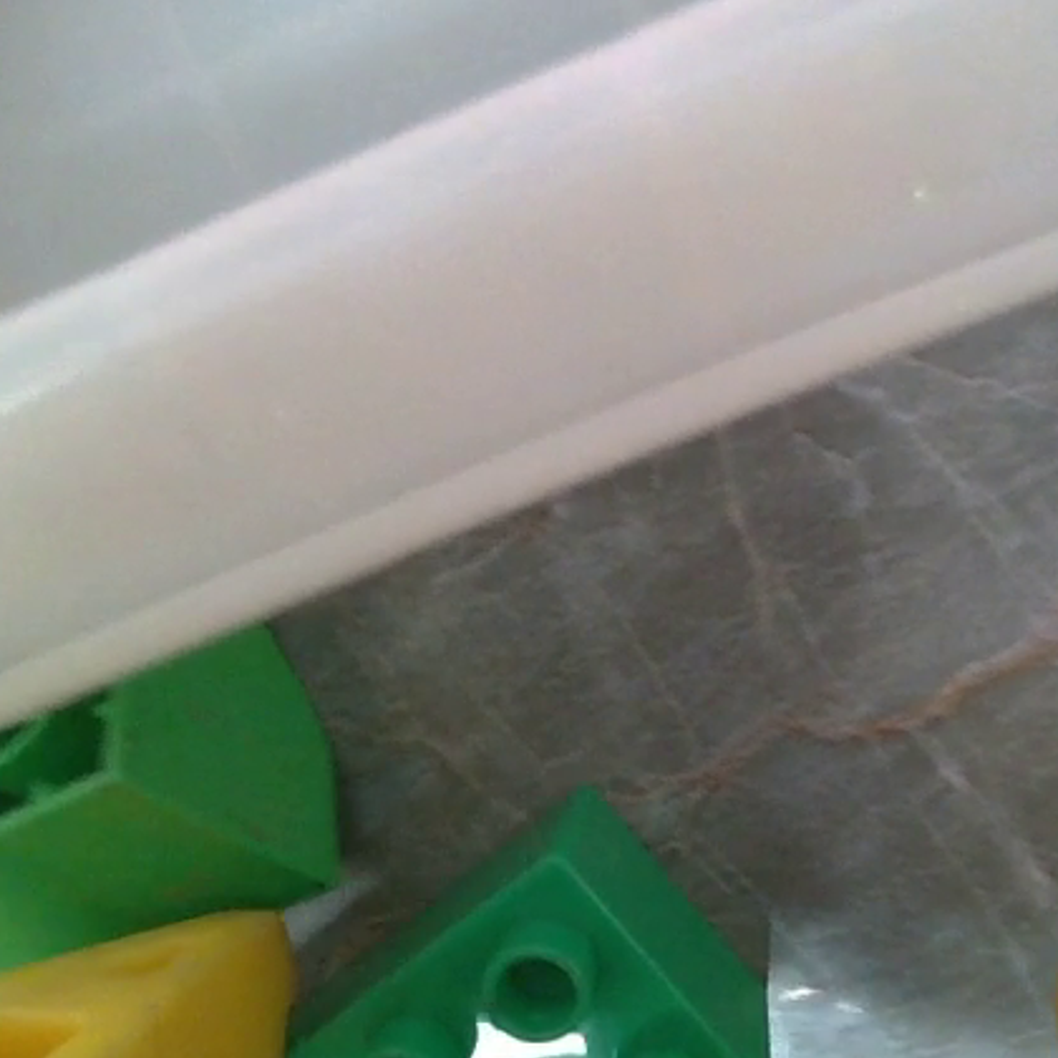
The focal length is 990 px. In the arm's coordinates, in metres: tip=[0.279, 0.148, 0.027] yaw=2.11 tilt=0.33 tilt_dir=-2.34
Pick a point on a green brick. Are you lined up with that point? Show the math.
Green brick: at (530, 1039)
Spot straight below the gripper: (681, 962)
Gap right in the picture ≈ -0.012 m
Gap up in the picture ≈ -0.003 m
Picture right, in the arm's axes = (cos(yaw), sin(yaw)) = (cos(2.11), sin(2.11)) = (-0.513, 0.858)
Picture up, in the arm's axes = (-sin(yaw), cos(yaw)) = (-0.858, -0.513)
Move = gap right · picture right + gap up · picture up = -0.012 · (-0.513, 0.858) + (-0.003) · (-0.858, -0.513) = (0.009, -0.009) m
Target = tip + move = (0.279, 0.148) + (0.009, -0.009) = (0.288, 0.139) m
Distance to move = √(0.009² + (-0.009)²) = 0.013 m
Lined up (within 0.02 m)? 0.013 < 0.02, so yes
